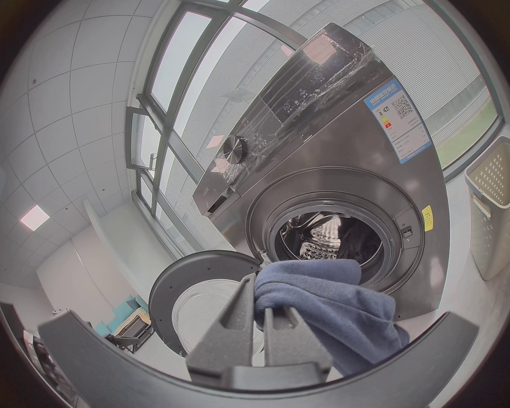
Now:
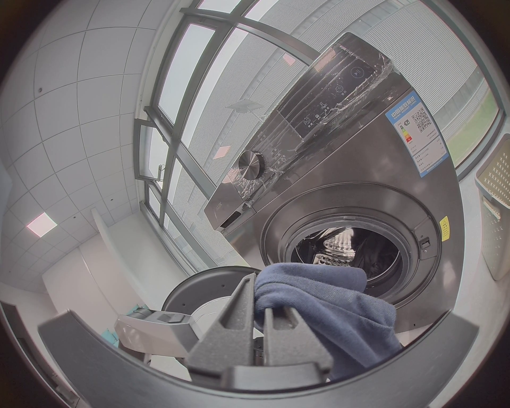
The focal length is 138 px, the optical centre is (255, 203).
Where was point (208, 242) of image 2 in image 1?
[200, 232]
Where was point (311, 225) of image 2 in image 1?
[292, 209]
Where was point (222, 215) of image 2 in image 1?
[209, 200]
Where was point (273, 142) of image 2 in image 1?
[255, 127]
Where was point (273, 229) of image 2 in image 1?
[258, 213]
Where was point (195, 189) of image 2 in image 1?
[187, 179]
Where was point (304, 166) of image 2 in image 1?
[283, 151]
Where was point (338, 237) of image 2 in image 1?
[325, 226]
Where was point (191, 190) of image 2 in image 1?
[184, 180]
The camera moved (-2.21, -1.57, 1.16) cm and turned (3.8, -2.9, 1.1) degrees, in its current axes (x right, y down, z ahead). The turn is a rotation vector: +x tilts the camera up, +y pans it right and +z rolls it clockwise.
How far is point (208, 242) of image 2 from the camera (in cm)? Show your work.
Same point in image 1: (200, 232)
Lens distortion: small
With the camera's turn undone = (200, 232) rotated by (-3.8, 2.9, -1.1) degrees = (208, 242)
Parallax in x = 208 - 208 = 0 px, too small to triangulate
Depth by eye ≈ 234.7 cm
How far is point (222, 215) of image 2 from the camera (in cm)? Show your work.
Same point in image 1: (209, 200)
Lens distortion: small
With the camera's turn undone = (209, 200) rotated by (-3.8, 2.9, -1.1) degrees = (217, 210)
Parallax in x = 217 - 222 = -5 px, too small to triangulate
Depth by eye ≈ 39.6 cm
